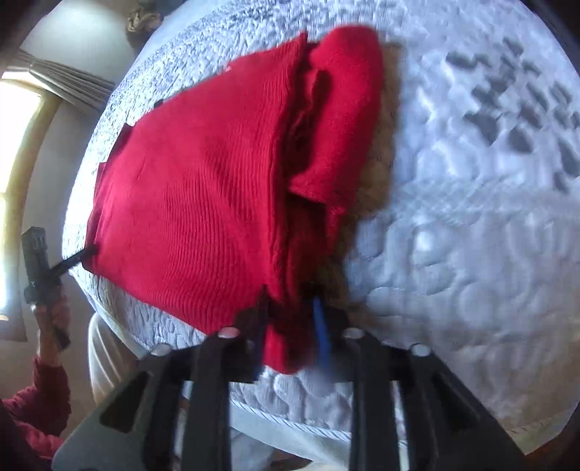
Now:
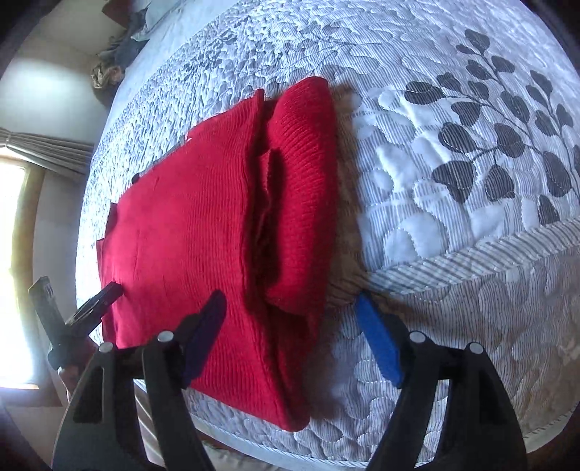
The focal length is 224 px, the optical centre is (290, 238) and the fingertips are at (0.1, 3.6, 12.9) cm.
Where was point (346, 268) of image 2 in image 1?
[376, 177]
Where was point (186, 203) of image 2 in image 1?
[211, 116]
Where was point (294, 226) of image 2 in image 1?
[333, 124]
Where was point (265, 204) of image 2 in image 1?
[306, 106]
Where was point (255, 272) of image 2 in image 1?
[284, 161]
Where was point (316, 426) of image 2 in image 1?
[306, 374]
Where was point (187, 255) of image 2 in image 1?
[203, 159]
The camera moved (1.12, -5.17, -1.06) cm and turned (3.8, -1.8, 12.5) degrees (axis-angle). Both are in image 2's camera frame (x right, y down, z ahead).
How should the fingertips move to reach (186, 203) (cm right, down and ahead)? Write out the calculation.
Same point in image 1: (211, 116)
Lens distortion: too large to triangulate
Estimated depth ≈ 18.2 cm
Right of the camera ≈ -9.3 cm
Down from the camera ≈ -3.1 cm
Offset = (right, down, depth) − fingertips = (-9.3, -3.1, 18.2) − (0.1, 3.6, 12.9) = (-9.4, -6.7, 5.3) cm
Between the fingers? no
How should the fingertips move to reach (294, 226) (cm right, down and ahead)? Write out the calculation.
Same point in image 1: (333, 124)
Lens distortion: too large to triangulate
Estimated depth ≈ 11.9 cm
Right of the camera = (x − centre x) × depth ÷ focal length = (294 − 290) × 11.9 ÷ 224 = 0.2 cm
Down from the camera = (y − centre y) × depth ÷ focal length = (226 − 238) × 11.9 ÷ 224 = -0.6 cm
Offset = (right, down, depth) − fingertips = (0.2, -0.6, 11.9) − (0.1, 3.6, 12.9) = (0.1, -4.2, -1.0) cm
Between the fingers? no
